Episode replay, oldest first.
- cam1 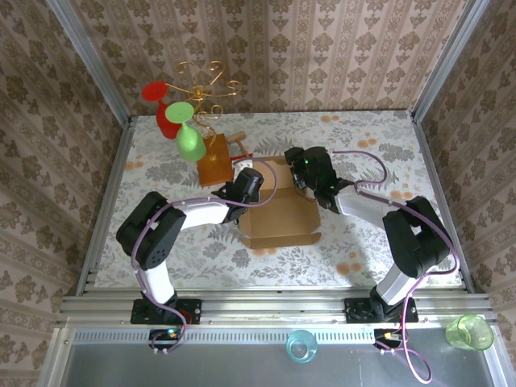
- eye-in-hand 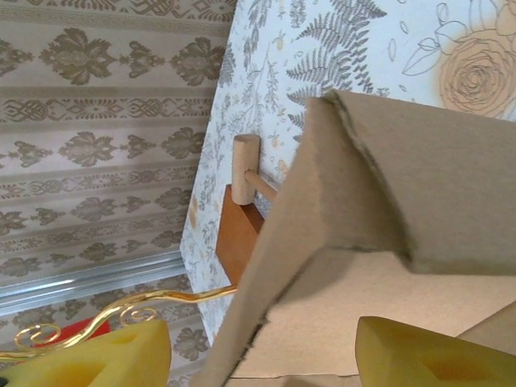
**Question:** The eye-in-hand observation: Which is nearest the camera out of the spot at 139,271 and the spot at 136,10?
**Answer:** spot at 136,10

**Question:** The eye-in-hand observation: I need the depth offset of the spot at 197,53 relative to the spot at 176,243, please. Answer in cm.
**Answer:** -35.2

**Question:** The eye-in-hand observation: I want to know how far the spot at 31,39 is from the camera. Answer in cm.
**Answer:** 35.7

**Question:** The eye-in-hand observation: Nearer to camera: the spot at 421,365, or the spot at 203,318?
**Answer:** spot at 421,365

